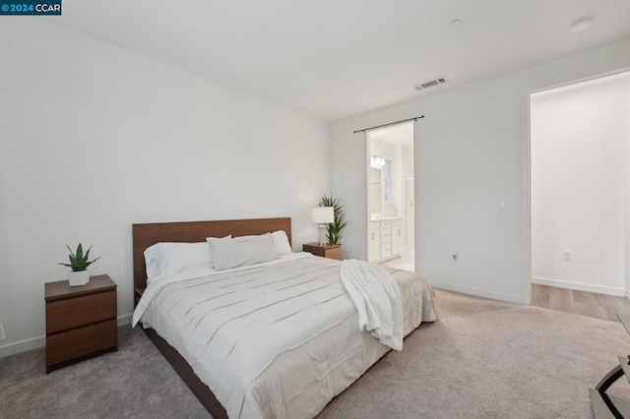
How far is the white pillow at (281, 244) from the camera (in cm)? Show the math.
Edges: (277, 230), (285, 255)
Physical size: about 37.1 cm
Size in the image = sqrt((285 - 277)^2 + (255 - 230)^2) = 26 px
Focal length: about 260 px
Depth = focal length * physical size / size in the image = 260 * 37.1 / 26 = 371.0 cm
